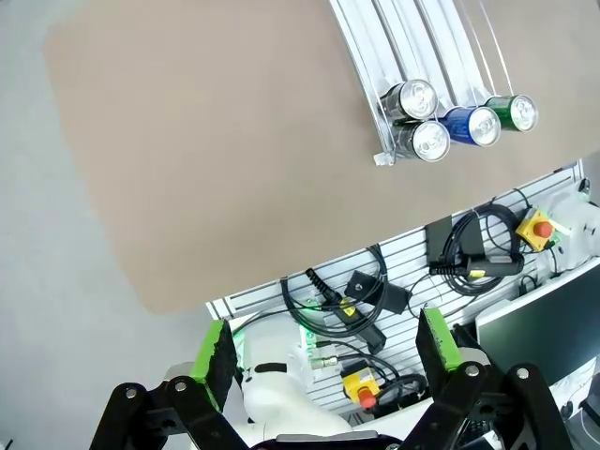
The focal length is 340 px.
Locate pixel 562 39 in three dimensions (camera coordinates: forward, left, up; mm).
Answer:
(463, -549, 394)

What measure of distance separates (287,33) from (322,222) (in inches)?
12.13

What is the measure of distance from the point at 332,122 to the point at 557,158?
0.47 metres

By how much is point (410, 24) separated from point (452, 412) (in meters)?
0.56

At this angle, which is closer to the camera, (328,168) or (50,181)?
(328,168)

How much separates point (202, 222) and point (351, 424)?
0.72 metres

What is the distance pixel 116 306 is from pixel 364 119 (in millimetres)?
1602

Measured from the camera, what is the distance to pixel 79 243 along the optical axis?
146.3 cm

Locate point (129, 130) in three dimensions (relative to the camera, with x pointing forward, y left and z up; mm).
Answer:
(491, 276, 161)

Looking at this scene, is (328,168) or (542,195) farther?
(542,195)

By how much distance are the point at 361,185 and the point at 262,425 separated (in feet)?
1.37

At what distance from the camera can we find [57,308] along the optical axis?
156.2 centimetres

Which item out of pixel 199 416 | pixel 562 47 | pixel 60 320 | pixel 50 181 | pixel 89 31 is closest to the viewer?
pixel 199 416

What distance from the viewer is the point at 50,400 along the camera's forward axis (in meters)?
1.78

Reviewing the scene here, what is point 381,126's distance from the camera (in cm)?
50.3

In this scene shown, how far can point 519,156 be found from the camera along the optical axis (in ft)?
1.74

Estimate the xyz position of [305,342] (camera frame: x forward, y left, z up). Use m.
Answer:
(0.687, -0.013, -0.238)

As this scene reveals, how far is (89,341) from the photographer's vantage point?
1.63m

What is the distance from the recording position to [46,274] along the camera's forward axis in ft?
4.92

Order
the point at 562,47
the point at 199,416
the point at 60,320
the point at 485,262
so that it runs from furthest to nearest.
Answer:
the point at 60,320
the point at 485,262
the point at 562,47
the point at 199,416

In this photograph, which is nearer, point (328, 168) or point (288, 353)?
point (328, 168)

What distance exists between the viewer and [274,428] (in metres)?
0.45

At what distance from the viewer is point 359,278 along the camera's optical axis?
0.73 m
